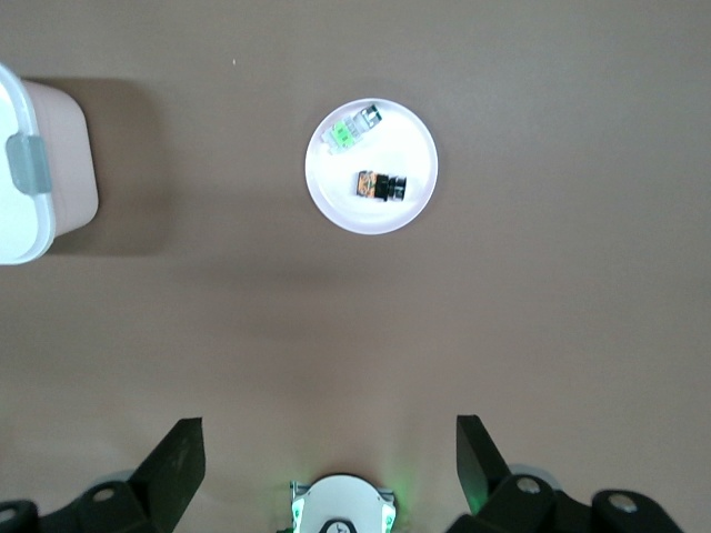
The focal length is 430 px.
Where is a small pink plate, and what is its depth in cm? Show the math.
Pixel: (334, 205)
Opposite edges: (371, 98), (371, 234)
Apparent size = 234 - 98 = 136 px
Physical size ~ 18.7 cm
Depth = focal length * physical size / apparent size = 430 * 18.7 / 136 = 59.1 cm
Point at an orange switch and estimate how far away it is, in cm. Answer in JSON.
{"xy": [378, 184], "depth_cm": 59.8}
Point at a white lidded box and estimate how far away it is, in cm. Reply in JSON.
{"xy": [33, 167], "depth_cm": 48.3}
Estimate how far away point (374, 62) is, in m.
0.574
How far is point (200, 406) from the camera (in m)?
0.744
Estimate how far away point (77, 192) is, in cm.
58.2
